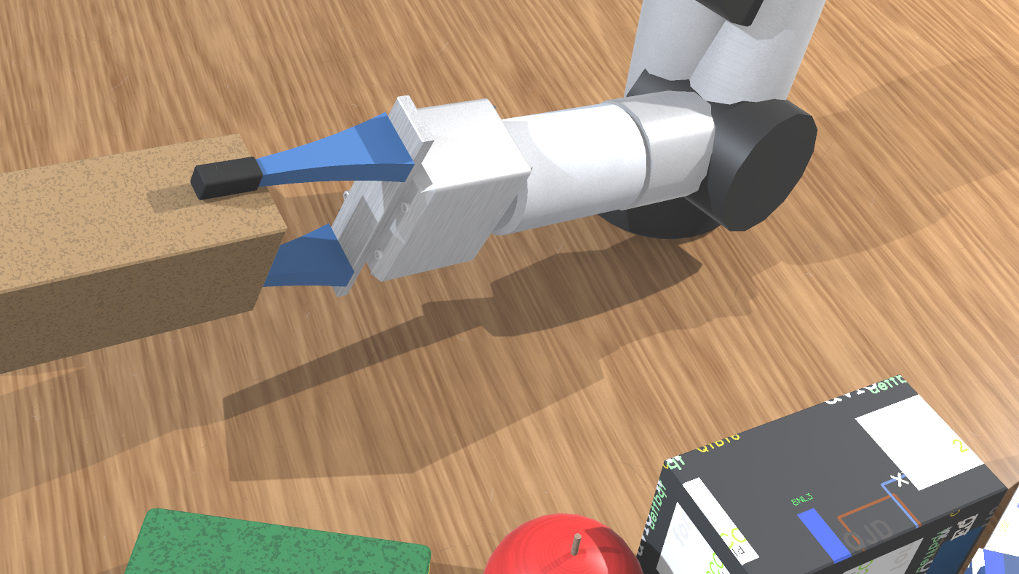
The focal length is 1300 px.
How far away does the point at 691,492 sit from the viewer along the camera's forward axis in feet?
1.562

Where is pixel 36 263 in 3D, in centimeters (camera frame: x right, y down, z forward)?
(-15.8, -0.8, 43.7)

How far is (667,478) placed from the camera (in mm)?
488

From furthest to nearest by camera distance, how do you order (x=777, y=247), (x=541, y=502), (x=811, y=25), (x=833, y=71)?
1. (x=833, y=71)
2. (x=777, y=247)
3. (x=811, y=25)
4. (x=541, y=502)

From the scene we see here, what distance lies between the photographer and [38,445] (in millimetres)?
557

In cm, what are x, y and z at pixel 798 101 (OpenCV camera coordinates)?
(18.0, -11.5, 81.1)

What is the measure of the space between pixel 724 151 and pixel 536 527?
23.0cm

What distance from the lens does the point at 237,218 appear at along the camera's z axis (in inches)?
18.81

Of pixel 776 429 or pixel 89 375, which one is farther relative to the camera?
pixel 89 375

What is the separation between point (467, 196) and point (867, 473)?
193 millimetres

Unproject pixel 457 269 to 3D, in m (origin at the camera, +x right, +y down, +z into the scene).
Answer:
(-0.027, -0.009, 0.665)

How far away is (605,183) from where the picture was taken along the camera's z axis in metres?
0.595

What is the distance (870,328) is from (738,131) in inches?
5.02

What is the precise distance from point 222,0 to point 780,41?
37.7 cm

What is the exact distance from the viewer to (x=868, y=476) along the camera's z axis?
0.491 m

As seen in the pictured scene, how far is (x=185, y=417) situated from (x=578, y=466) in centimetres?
17.6

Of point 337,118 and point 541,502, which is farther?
point 337,118

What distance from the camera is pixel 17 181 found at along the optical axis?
451 millimetres

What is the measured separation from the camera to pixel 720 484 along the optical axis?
18.90 inches

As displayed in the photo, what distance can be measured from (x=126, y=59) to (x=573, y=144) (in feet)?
1.059

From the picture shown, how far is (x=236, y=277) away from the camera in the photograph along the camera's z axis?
19.53 inches

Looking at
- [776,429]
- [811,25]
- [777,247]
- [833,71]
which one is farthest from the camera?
[833,71]

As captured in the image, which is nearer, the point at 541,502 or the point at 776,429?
the point at 776,429
